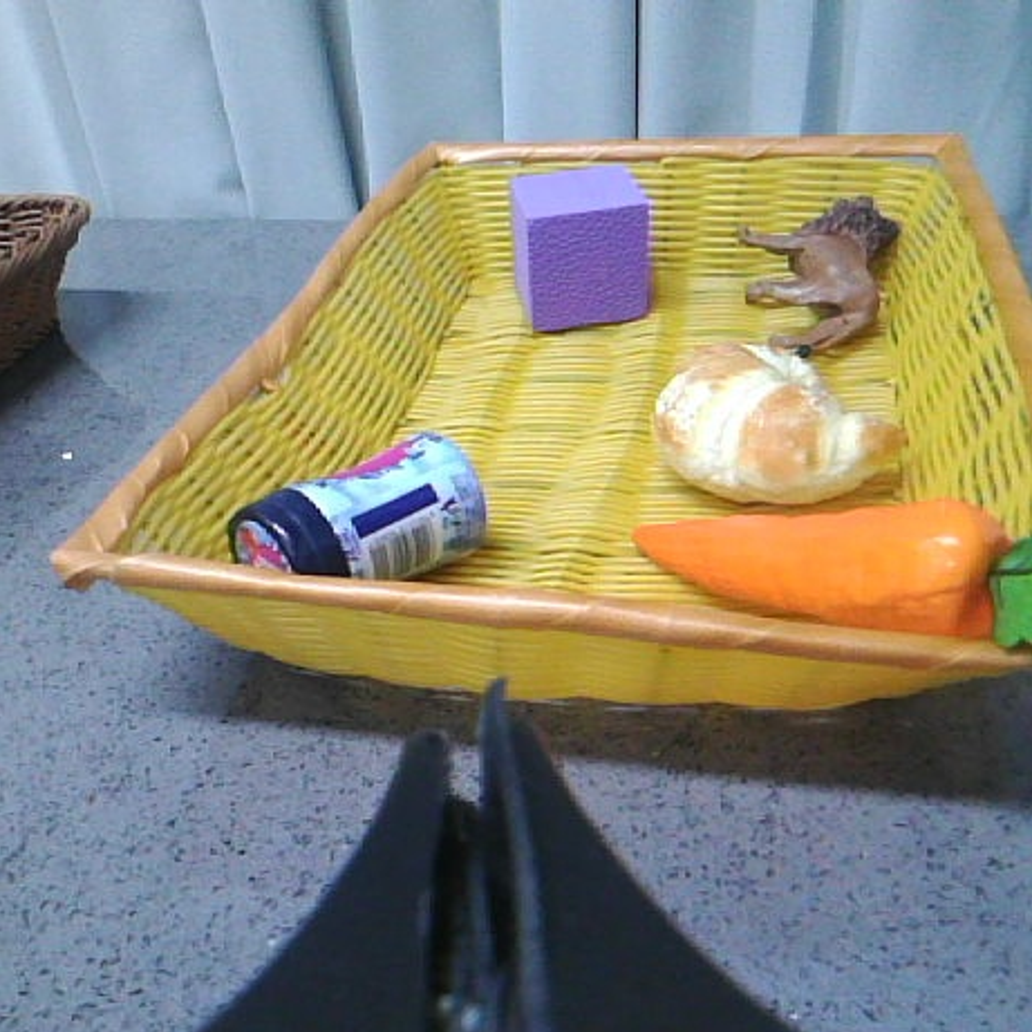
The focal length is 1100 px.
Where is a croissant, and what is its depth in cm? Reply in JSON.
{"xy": [753, 426], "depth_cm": 40.1}
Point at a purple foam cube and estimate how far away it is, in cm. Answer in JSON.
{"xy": [583, 218], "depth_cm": 52.5}
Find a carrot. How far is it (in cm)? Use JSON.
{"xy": [896, 565], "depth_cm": 29.3}
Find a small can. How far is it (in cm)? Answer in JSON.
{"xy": [395, 516], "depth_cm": 36.9}
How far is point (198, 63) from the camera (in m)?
0.76
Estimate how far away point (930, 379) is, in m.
0.45
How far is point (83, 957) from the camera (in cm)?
29.2
